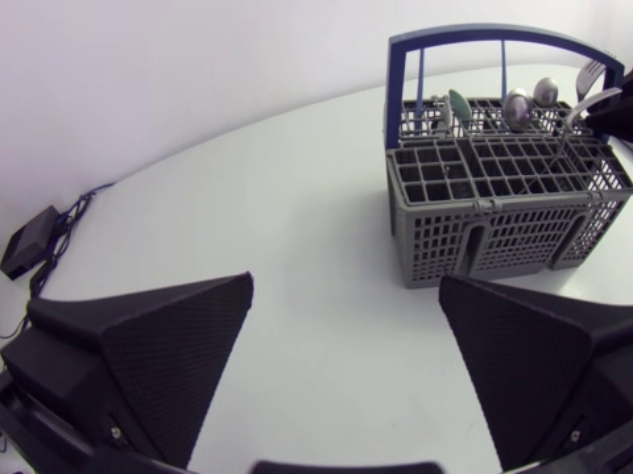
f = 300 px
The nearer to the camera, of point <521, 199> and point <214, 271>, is point <521, 199>.
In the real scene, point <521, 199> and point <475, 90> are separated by seventeen inches, point to point.
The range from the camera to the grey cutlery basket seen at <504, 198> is seven inches.
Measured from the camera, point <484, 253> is nine inches away.
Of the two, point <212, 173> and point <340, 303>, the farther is point <212, 173>.
